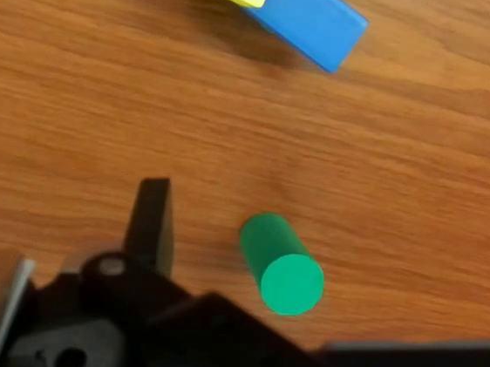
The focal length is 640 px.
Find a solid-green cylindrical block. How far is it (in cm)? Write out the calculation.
Position in the image: (284, 268)
Edges: (256, 281), (304, 246)
Apparent span = √((304 - 256)² + (281 - 246)²) = 59 px
Real span ≈ 2.8 cm
Distance from the camera = focal length · real span / apparent span = 640 · 2.8 / 59 = 30.4 cm
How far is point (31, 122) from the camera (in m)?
0.329
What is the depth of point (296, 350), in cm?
8.8
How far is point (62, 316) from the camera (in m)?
0.110
